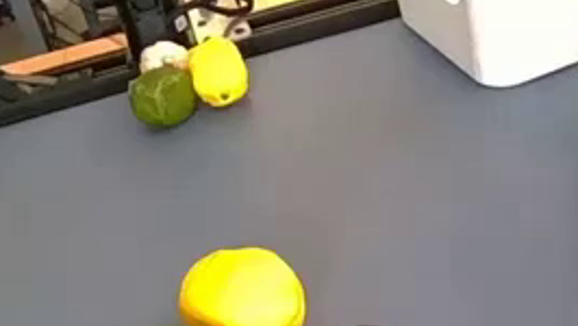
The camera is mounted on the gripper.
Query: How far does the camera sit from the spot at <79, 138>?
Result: around 598 millimeters
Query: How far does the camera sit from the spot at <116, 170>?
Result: around 532 millimeters
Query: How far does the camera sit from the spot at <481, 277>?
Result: around 354 millimeters
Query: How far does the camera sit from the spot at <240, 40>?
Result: around 671 millimeters
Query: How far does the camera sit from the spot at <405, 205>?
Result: around 421 millimeters
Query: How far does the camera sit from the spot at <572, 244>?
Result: around 362 millimeters
